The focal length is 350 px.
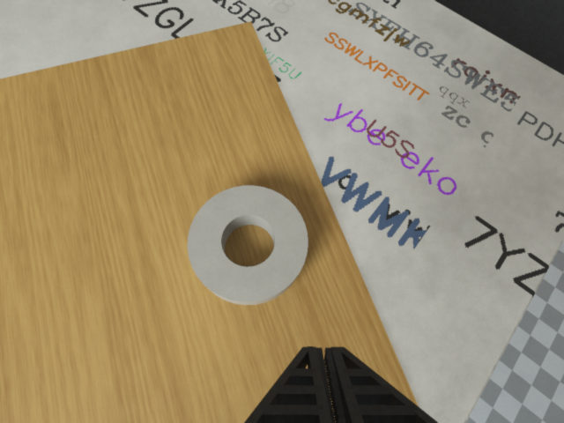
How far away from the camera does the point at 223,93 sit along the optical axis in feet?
0.874

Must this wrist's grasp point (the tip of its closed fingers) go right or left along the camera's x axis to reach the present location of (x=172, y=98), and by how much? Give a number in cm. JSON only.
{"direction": "left", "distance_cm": 9.5}

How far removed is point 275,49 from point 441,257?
204mm

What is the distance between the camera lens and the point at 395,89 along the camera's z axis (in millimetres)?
276

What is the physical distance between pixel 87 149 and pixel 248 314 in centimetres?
16.0

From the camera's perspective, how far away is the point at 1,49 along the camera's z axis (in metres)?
0.272

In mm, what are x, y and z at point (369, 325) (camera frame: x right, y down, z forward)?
(53, 69, 212)

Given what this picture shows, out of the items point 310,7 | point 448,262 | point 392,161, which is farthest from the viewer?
point 310,7

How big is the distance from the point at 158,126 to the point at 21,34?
14.4 centimetres

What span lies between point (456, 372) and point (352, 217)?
0.111 m

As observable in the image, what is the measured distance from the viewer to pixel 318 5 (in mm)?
304

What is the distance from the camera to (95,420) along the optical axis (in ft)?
0.619

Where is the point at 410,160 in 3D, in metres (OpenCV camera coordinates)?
(0.093, -0.037, 0.254)

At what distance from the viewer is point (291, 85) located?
273 mm

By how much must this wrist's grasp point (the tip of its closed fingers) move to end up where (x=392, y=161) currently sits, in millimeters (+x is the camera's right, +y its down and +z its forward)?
(68, -79, 147)

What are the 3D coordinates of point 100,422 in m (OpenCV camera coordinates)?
(-0.098, 0.114, 0.188)

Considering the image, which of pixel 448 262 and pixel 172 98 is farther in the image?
pixel 172 98

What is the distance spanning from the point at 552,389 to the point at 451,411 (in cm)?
102.6

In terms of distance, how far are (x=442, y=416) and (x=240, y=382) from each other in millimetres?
116

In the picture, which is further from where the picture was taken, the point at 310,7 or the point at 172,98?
the point at 310,7

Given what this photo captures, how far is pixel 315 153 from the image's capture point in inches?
9.95

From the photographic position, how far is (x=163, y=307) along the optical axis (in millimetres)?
210

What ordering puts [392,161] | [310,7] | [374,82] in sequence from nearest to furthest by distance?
1. [392,161]
2. [374,82]
3. [310,7]

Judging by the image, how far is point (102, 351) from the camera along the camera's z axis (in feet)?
0.658

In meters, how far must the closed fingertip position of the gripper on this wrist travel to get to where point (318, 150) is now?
0.172

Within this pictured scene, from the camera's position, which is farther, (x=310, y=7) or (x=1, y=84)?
(x=310, y=7)
